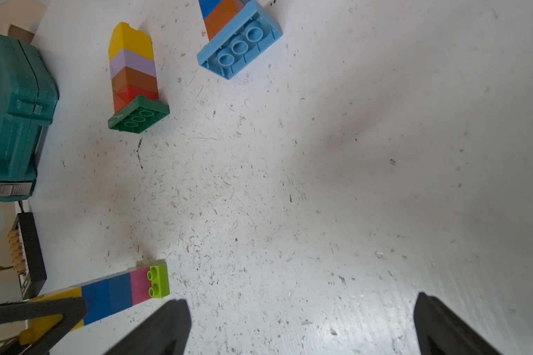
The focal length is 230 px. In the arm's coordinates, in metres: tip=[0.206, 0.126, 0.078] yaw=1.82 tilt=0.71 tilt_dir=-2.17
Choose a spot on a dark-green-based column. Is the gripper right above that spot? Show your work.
Dark-green-based column: pixel (133, 70)
Spot straight below the gripper: (352, 265)
Error right in the picture ≈ -0.226 m
Error up in the picture ≈ 0.165 m
Picture right, in the arm's axes = (cos(yaw), sin(yaw)) = (cos(1.82), sin(1.82)) = (-0.247, 0.969)
Picture up, in the arm's axes = (-sin(yaw), cos(yaw)) = (-0.969, -0.247)
Move = error right × picture right + error up × picture up = -0.226 × (-0.247, 0.969) + 0.165 × (-0.969, -0.247) = (-0.104, -0.260) m
Goal = tip + move = (0.206, 0.126) + (-0.104, -0.260) = (0.102, -0.134) m
Distance to move = √((-0.104)² + (-0.260)²) = 0.280 m
Lined up (within 0.02 m)? 0.280 ≥ 0.02, so no
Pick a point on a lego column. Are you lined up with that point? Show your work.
Lego column: pixel (112, 295)
Spot straight below the gripper: (352, 265)
Error right in the picture ≈ -0.219 m
Error up in the picture ≈ -0.047 m
Picture right, in the arm's axes = (cos(yaw), sin(yaw)) = (cos(1.82), sin(1.82)) = (-0.247, 0.969)
Picture up, in the arm's axes = (-sin(yaw), cos(yaw)) = (-0.969, -0.247)
Move = error right × picture right + error up × picture up = -0.219 × (-0.247, 0.969) + (-0.047) × (-0.969, -0.247) = (0.100, -0.201) m
Goal = tip + move = (0.206, 0.126) + (0.100, -0.201) = (0.306, -0.075) m
Distance to move = √(0.100² + (-0.201)²) = 0.225 m
Lined up (within 0.02 m)? 0.225 ≥ 0.02, so no
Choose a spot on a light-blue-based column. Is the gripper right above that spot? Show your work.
Light-blue-based column: pixel (228, 7)
Spot straight below the gripper: (352, 265)
Error right in the picture ≈ -0.081 m
Error up in the picture ≈ 0.172 m
Picture right, in the arm's axes = (cos(yaw), sin(yaw)) = (cos(1.82), sin(1.82)) = (-0.247, 0.969)
Picture up, in the arm's axes = (-sin(yaw), cos(yaw)) = (-0.969, -0.247)
Move = error right × picture right + error up × picture up = -0.081 × (-0.247, 0.969) + 0.172 × (-0.969, -0.247) = (-0.147, -0.121) m
Goal = tip + move = (0.206, 0.126) + (-0.147, -0.121) = (0.059, 0.005) m
Distance to move = √((-0.147)² + (-0.121)²) = 0.190 m
Lined up (within 0.02 m)? 0.190 ≥ 0.02, so no
